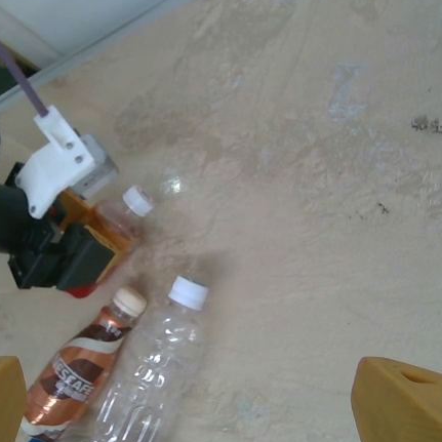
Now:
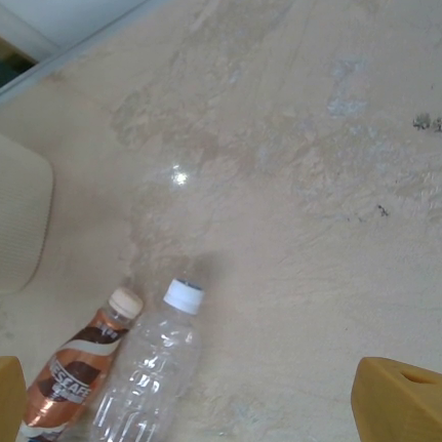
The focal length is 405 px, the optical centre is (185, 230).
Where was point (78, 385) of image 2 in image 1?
[81, 382]
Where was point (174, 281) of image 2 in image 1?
[179, 278]
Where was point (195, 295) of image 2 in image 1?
[200, 292]
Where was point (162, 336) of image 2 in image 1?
[167, 332]
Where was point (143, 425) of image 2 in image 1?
[146, 421]
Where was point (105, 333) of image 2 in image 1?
[108, 331]
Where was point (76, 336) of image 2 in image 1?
[79, 335]
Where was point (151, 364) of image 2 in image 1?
[156, 359]
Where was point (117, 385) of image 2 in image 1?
[121, 380]
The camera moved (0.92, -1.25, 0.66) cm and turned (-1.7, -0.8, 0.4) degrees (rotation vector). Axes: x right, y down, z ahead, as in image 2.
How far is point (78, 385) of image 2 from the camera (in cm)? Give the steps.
Same point in image 1: (81, 382)
Lens distortion: small
Without the rotation = (81, 382) rotated by (1.7, 0.8, -0.4) degrees = (89, 369)
Parallax in y = 369 - 385 = -16 px
Pixels from centre = 369 - 230 = 139 px
Depth = (focal length * move down - pixels from centre * move ahead) / parallax = (405 * (-1.25) - 139 * 0.66) / (-16) = (-506.25 - 91.74) / (-16) = -597.99 / (-16) = 37.4 cm
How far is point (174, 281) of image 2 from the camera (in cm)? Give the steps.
Same point in image 1: (179, 278)
Lens distortion: small
Without the rotation = (179, 278) rotated by (1.7, 0.8, -0.4) degrees = (185, 266)
Parallax in y = 266 - 281 = -15 px
Pixels from centre = 266 - 230 = 36 px
Depth = (focal length * move down - pixels from centre * move ahead) / parallax = (405 * (-1.25) - 36 * 0.66) / (-15) = (-506.25 - 23.76) / (-15) = -530.01 / (-15) = 35.3 cm
